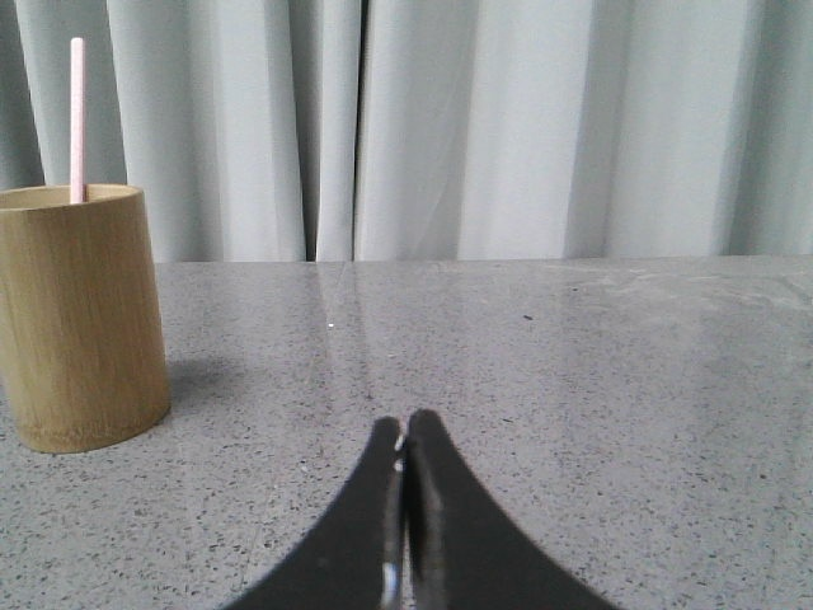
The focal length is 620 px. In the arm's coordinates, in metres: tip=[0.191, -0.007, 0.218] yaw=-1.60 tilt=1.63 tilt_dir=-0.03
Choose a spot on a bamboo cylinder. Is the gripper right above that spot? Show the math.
Bamboo cylinder: at (80, 333)
Going straight down, the gripper lands: below the image
Error right in the image ≈ -0.166 m
Error up in the image ≈ 0.186 m
Image right, in the arm's axes = (cos(yaw), sin(yaw)) = (cos(-1.60), sin(-1.60)) = (-0.029, -1.000)
Image up, in the arm's axes = (-sin(yaw), cos(yaw)) = (1.000, -0.029)
Move = error right · image right + error up · image up = -0.166 · (-0.029, -1.000) + 0.186 · (1.000, -0.029) = (0.191, 0.161) m
New position = tip + move = (0.191, -0.007) + (0.191, 0.161) = (0.382, 0.154) m
Distance to move = √(0.191² + 0.161²) = 0.250 m
Lined up (within 0.02 m)? 0.250 ≥ 0.02, so no
